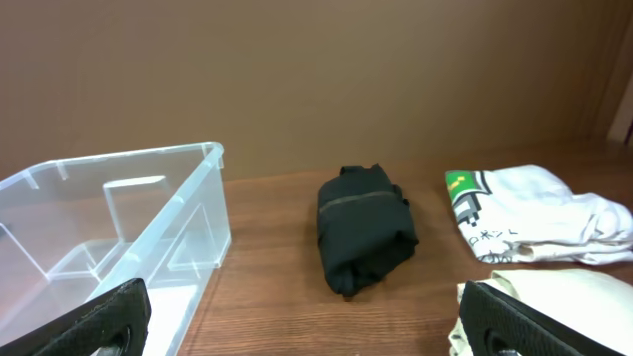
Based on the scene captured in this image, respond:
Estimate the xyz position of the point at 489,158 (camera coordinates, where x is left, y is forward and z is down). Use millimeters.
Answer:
(-312, 585, -35)

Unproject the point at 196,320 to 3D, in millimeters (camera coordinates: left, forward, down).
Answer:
(123, 330, 146)

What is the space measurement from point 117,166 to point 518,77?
2.144 ft

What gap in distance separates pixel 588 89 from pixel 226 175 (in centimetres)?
68.1

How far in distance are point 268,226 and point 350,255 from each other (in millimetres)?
191

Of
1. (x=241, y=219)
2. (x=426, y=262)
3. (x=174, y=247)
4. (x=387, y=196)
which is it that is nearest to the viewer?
(x=174, y=247)

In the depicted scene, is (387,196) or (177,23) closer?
(387,196)

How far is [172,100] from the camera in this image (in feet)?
1.874

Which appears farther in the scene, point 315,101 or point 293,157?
point 293,157

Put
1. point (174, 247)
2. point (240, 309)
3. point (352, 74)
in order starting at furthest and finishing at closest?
point (352, 74) → point (240, 309) → point (174, 247)

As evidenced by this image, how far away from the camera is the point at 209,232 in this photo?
376mm

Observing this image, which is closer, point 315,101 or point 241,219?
point 241,219

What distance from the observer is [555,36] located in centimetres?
53.2

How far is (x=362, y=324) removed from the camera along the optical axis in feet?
0.996

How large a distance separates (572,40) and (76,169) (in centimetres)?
78.9

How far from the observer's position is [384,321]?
30.3 cm

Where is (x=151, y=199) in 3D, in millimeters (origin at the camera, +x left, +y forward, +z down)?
(229, 446, 30)

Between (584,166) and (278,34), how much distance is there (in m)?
0.535

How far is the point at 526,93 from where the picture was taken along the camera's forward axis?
57.6 cm

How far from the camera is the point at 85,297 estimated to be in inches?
15.09

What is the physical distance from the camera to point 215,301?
35.2 centimetres

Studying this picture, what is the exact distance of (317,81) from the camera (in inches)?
22.01

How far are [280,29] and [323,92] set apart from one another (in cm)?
12.4
